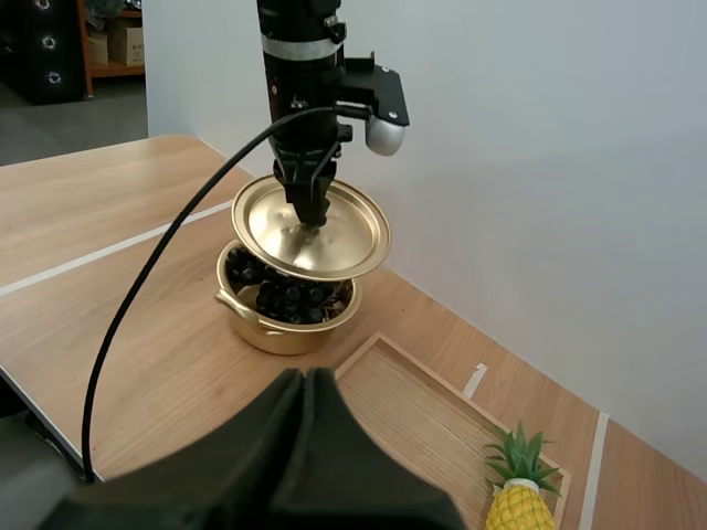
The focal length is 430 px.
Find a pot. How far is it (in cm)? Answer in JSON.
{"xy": [271, 336], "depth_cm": 44.8}
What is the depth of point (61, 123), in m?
1.812
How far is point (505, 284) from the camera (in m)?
0.569
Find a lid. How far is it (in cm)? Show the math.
Pixel: (337, 251)
Edge pixels: (233, 224), (390, 235)
Apparent size = √((390 - 233)² + (235 - 224)²) = 157 px
Physical size ≈ 16.2 cm
Depth = focal length · physical size / apparent size = 430 · 16.2 / 157 = 44.4 cm
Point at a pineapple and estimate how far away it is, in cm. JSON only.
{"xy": [519, 508], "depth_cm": 35.8}
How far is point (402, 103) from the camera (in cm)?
32.7
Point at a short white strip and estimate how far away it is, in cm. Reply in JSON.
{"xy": [598, 452], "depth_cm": 51.2}
